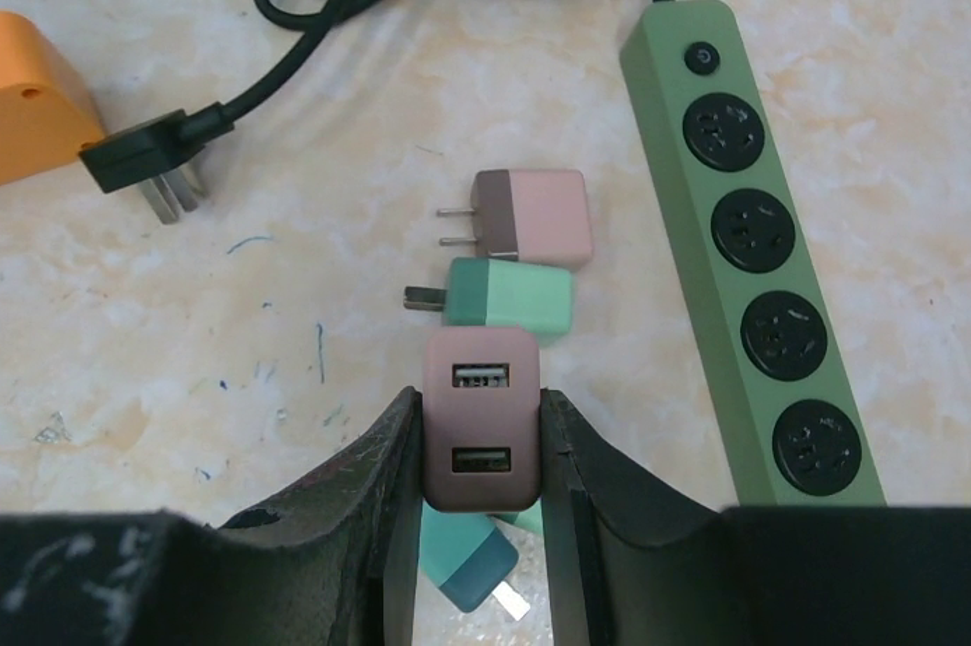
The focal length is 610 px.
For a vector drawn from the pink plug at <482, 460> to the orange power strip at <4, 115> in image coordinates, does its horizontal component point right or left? left
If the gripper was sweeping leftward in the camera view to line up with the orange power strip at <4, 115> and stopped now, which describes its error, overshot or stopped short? stopped short
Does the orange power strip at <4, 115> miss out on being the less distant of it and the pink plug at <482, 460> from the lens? yes
